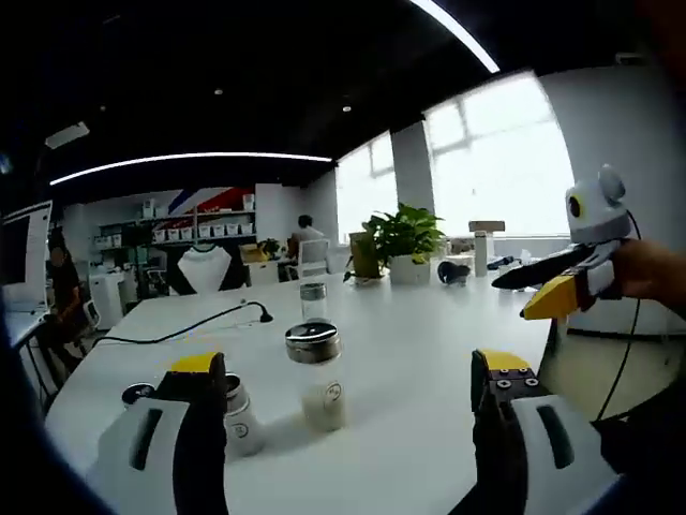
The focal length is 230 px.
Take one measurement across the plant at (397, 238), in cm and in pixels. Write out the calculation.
Actual span ≈ 31.5 cm
Endpoints: (375, 249), (437, 221)
Span in the image = √((437 - 375)² + (249 - 221)²) = 68 px
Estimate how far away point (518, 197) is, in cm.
175.1
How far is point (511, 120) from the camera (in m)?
1.592
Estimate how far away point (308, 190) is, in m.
5.508
